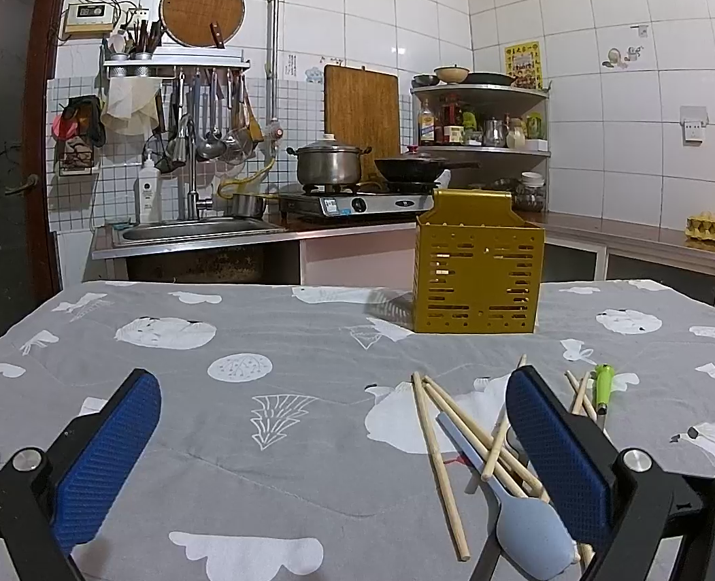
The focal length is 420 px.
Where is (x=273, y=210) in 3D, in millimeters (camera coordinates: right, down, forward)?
(-353, -334, 1720)

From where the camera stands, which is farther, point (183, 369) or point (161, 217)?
point (161, 217)

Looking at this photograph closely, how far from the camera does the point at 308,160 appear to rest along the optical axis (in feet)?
4.880

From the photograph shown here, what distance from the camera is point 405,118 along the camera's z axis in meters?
2.087

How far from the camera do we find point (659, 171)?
1.524m

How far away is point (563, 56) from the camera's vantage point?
1.780 metres

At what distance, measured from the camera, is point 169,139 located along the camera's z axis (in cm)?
142.3

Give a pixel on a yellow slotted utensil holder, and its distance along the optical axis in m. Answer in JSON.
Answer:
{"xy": [477, 271], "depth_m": 0.476}

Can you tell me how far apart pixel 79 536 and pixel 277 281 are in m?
1.326

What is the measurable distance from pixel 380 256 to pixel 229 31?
1136mm

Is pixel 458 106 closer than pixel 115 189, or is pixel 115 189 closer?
pixel 115 189

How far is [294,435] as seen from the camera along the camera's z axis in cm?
29.2

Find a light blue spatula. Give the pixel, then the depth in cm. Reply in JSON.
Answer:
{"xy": [525, 530], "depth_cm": 18.9}

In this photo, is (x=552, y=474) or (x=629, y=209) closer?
(x=552, y=474)

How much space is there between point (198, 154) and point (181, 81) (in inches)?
12.02

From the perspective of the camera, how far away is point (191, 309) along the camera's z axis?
531 mm

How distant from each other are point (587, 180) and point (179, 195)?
1923 mm

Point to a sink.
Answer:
[195, 230]

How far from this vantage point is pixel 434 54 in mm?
2109

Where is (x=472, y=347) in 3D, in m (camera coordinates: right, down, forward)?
(0.126, 0.064, 0.448)
